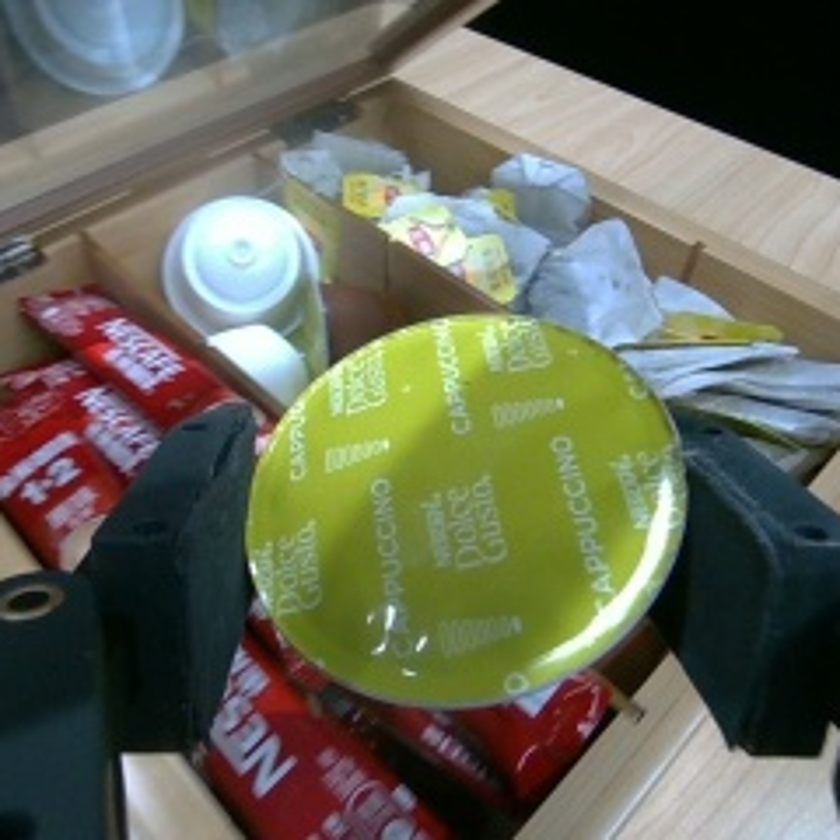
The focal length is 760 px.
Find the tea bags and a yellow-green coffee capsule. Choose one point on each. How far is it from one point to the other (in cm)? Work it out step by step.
Tea bags: pixel (603, 292), depth ~ 23.7 cm
Yellow-green coffee capsule: pixel (467, 484), depth ~ 7.8 cm
Offset in the image plane ~ 7.9 cm
Depth offset = 23.7 - 7.8 = 15.9 cm
Distance = sqrt(offset in the image plane**2 + depth offset**2) = sqrt(7.9**2 + 15.9**2) = 17.8 cm
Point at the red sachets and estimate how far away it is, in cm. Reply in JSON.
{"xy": [61, 449], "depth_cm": 18.0}
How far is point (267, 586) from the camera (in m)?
0.078
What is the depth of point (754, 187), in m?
0.395
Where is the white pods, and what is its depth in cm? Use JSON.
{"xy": [239, 264], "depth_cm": 23.5}
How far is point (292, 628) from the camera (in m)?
0.075
